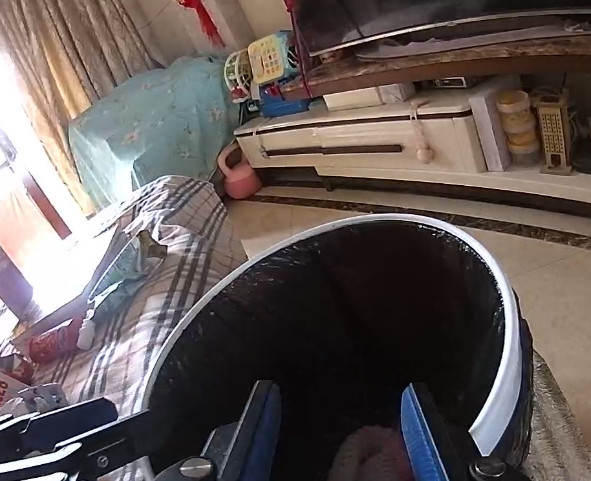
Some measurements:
distance camera the spot at (505, 186)
[1] 94.0cm [2] 51.2cm
Answer:
1
Tell me how far into the scene the spot at (262, 195) sits, measured from the camera.
[1] 182.6cm [2] 258.2cm
Answer:
1
Taking depth into account, what's the distance between the spot at (8, 210) and the spot at (262, 195)?
[1] 173.9cm [2] 105.8cm [3] 285.9cm
Answer:
3
